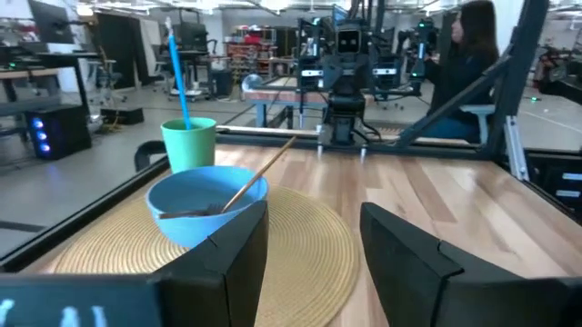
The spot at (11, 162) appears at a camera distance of 2.81 m.
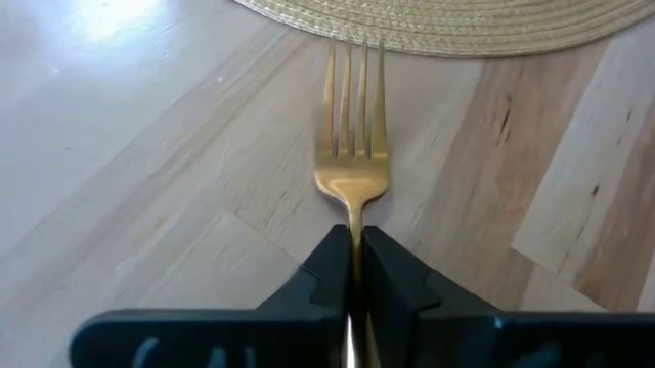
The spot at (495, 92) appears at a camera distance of 0.15 m.
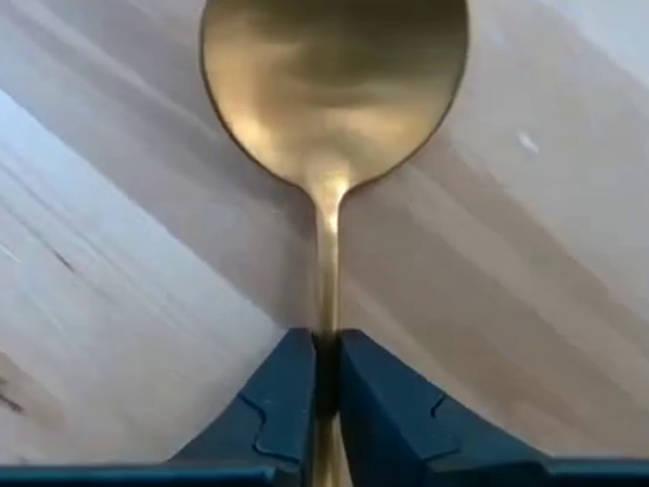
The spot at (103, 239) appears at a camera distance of 0.11 m.
